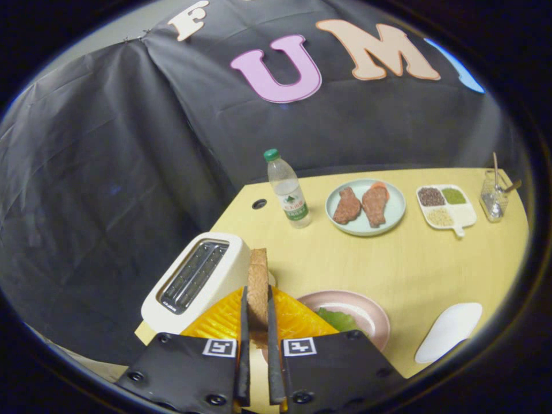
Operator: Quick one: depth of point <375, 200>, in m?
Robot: Looks like 0.429 m.
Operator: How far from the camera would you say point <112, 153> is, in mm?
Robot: Looks like 475 mm.
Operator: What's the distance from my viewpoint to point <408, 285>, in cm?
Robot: About 25.1 cm.
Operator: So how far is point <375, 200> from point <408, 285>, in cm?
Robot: About 25.3 cm.
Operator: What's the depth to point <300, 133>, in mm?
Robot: It's roughly 651 mm from the lens.
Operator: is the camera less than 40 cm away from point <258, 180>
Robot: Nope
